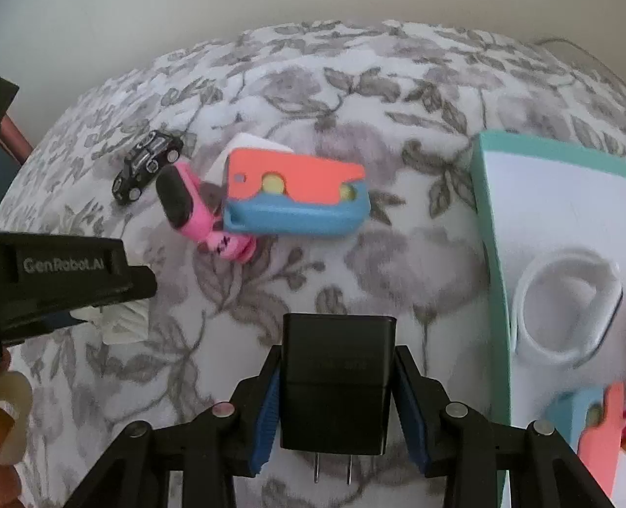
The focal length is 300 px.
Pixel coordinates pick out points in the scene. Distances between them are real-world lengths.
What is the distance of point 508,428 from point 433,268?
85 millimetres

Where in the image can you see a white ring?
(566, 311)

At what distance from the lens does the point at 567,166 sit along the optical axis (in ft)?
0.41

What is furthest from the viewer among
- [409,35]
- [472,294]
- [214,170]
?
[409,35]

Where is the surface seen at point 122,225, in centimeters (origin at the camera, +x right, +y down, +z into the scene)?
(-14.9, -2.4, 20.2)

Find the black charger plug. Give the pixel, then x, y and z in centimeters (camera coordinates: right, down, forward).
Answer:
(336, 380), at (0.7, 4.2, 9.3)

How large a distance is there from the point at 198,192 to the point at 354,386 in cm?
10.8

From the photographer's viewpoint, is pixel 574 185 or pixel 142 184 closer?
pixel 574 185

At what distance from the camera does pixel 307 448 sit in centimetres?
9.0

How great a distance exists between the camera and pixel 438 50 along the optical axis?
23.3 centimetres

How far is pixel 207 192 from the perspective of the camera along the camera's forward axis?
5.31 inches

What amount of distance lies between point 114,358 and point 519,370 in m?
0.22

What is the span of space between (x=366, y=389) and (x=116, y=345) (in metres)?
0.15

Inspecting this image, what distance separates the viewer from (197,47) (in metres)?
0.38

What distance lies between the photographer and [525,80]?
192 millimetres

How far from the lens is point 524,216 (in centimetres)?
13.2

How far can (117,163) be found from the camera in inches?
9.24

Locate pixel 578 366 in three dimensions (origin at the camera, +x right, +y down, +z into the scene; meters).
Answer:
(0.122, 0.050, 0.091)

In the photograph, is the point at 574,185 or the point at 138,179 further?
the point at 138,179
